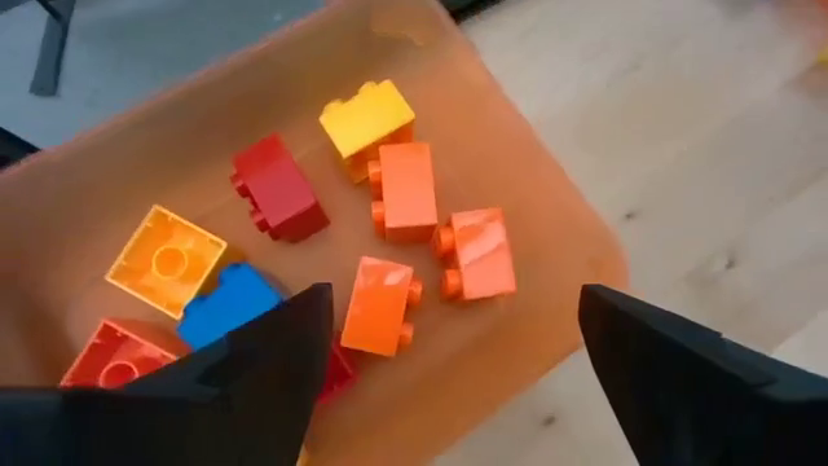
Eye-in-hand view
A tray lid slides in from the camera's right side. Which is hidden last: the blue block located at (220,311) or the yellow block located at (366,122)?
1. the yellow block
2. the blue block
2. the blue block
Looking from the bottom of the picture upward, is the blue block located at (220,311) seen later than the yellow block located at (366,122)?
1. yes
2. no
2. no
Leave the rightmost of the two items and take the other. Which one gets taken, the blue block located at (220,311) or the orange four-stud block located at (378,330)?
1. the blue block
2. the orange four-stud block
1. the blue block
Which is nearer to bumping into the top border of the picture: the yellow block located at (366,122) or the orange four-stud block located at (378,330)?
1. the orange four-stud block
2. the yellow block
2. the yellow block
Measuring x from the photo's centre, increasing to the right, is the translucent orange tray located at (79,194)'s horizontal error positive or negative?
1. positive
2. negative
2. negative
